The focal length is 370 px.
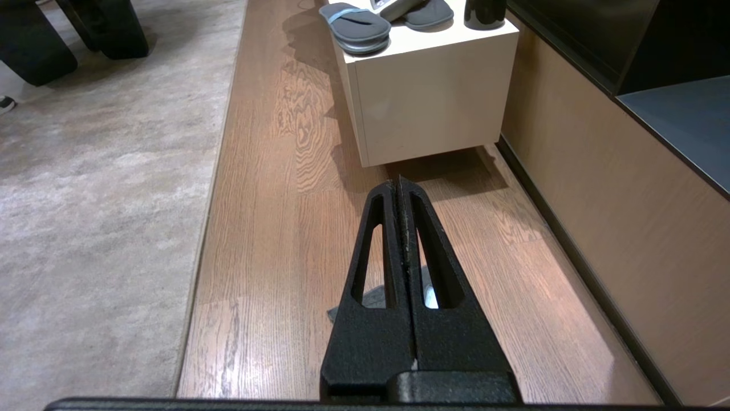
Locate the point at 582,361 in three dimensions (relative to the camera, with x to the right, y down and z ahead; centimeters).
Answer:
(42.6, 30.8, 68.5)

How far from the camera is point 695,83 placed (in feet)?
2.109

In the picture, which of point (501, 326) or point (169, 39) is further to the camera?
point (169, 39)

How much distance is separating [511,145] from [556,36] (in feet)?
1.077

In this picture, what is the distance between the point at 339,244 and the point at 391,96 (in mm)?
389

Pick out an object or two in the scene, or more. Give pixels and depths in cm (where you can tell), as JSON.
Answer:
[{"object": "floor", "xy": [274, 228], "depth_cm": 100.9}, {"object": "cloth", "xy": [373, 297]}]

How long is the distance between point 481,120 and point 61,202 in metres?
1.316

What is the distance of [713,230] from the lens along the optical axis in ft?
1.633

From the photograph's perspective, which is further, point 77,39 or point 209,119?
point 77,39

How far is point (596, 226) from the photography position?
73.9 cm

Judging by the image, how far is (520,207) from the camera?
0.971 metres

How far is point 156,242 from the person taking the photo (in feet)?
3.332

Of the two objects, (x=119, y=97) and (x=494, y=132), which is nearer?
(x=494, y=132)

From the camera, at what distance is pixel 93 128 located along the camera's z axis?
1.469 metres

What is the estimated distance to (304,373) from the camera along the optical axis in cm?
73.7

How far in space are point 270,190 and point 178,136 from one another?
1.696 feet

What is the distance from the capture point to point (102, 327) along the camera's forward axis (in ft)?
2.802

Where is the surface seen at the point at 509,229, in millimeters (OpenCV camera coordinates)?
(378, 70, 926)
